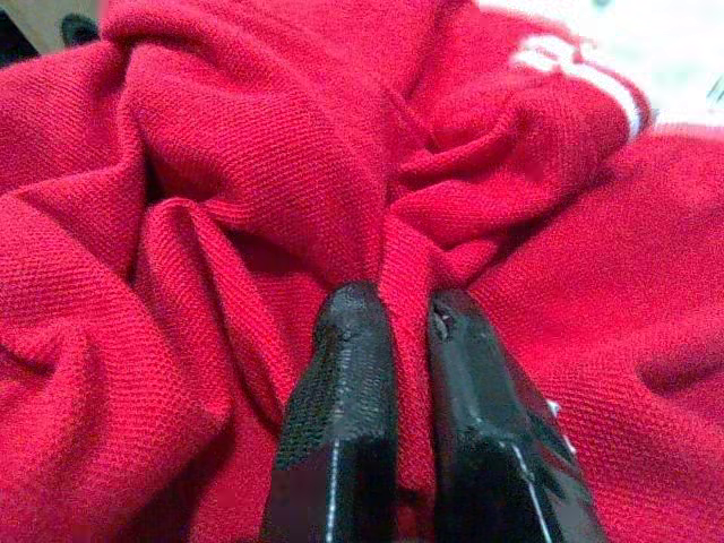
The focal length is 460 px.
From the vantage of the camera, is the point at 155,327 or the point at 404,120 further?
the point at 404,120

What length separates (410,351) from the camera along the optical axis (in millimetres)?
75

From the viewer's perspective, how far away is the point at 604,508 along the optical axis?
71 millimetres

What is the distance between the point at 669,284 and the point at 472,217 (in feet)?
0.143

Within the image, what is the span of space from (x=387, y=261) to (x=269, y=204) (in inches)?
0.97

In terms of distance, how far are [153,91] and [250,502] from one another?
81 millimetres

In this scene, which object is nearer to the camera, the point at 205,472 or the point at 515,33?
the point at 205,472

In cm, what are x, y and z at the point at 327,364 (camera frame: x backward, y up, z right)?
(-6.6, -1.3, -0.5)

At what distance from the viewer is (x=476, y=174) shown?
101mm

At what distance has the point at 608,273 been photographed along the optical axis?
0.097 metres

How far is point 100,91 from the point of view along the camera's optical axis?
0.100 m

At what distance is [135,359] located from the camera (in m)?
0.072

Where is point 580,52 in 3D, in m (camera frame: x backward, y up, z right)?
(-0.106, 0.052, 0.051)

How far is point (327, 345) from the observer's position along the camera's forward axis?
0.229 ft

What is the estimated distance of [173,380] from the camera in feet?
0.232

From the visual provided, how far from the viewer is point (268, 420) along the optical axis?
8.9 cm

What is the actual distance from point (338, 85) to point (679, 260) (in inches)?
3.24

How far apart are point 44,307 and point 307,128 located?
53 mm

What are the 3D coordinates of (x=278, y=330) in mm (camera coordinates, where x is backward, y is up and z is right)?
(-87, -11, -16)

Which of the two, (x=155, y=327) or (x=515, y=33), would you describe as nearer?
(x=155, y=327)

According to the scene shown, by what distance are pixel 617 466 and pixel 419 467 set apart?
0.107ft
